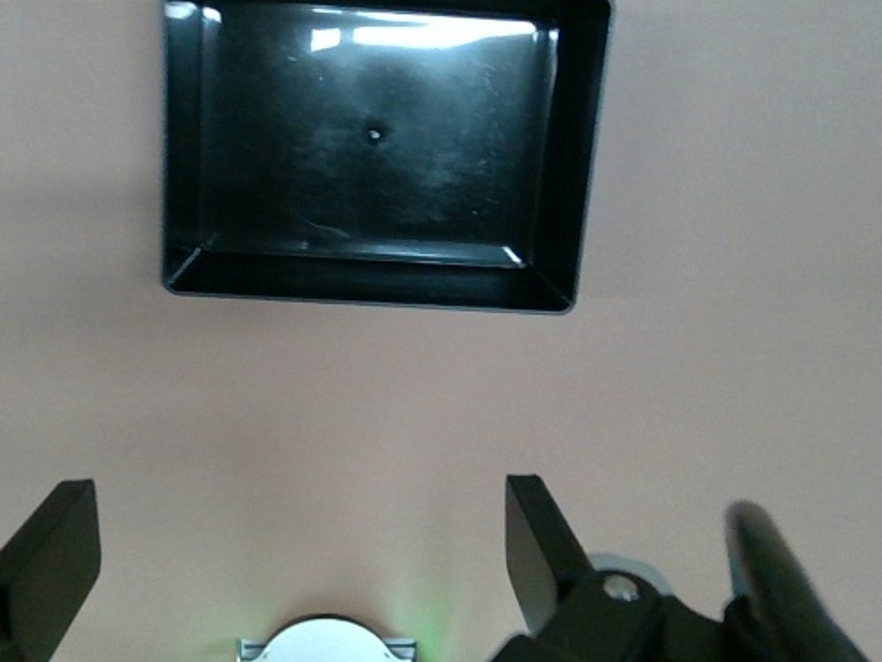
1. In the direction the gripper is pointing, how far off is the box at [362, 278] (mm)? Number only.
430
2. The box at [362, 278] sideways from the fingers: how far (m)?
right by 0.027
